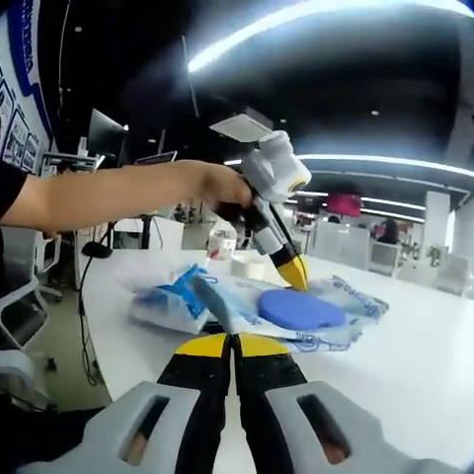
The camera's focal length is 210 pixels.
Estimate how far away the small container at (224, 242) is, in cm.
47.2
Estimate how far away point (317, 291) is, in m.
0.251
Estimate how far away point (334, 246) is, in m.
1.547
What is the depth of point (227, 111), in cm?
309.2
